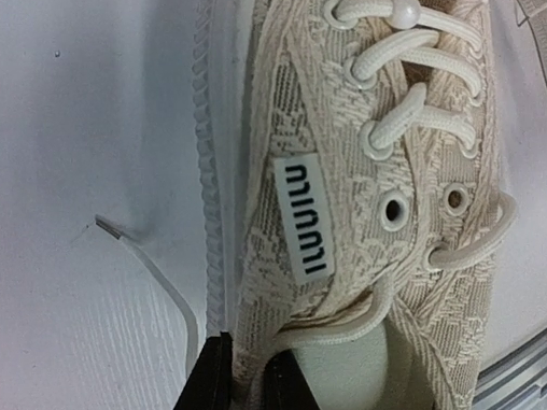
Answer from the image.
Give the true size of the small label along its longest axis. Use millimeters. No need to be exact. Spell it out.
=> twenty-five millimetres
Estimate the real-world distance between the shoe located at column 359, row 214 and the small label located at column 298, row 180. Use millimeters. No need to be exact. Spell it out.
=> fifteen millimetres
